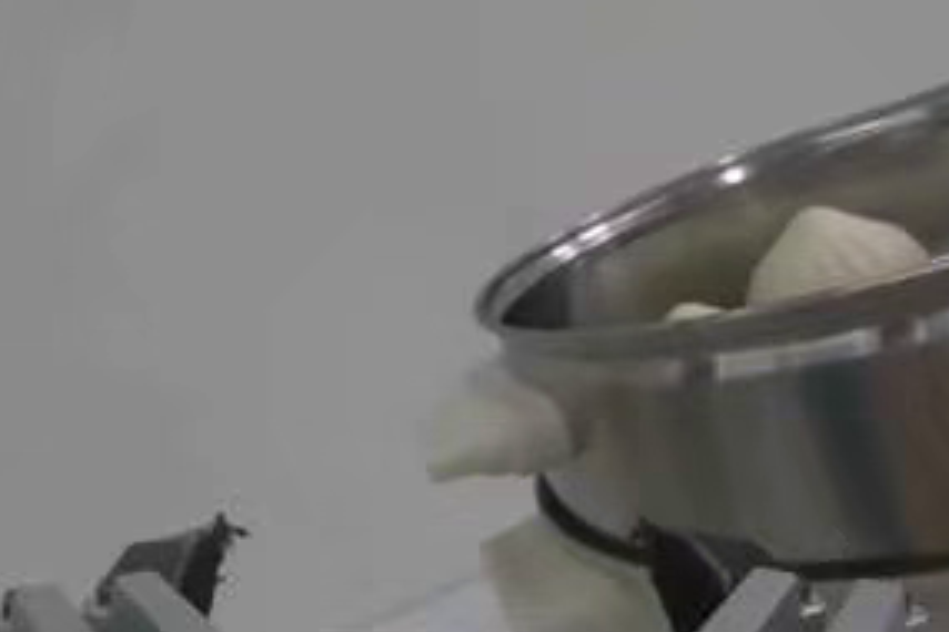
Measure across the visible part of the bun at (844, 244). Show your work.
True size ≈ 5.6 cm
Edge pixels: (756, 263), (902, 233)
Apparent size = √((902 − 756)² + (263 − 233)²) = 149 px
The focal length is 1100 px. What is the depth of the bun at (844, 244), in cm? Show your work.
Distance from the camera = focal length × true size / apparent size = 1100 × 5.6 / 149 = 41.3 cm
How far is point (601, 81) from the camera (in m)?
0.69
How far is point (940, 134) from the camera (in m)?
0.46
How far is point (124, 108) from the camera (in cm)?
63.4
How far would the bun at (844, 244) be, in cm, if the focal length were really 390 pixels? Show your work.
Distance from the camera = focal length × true size / apparent size = 390 × 5.6 / 149 = 14.7 cm
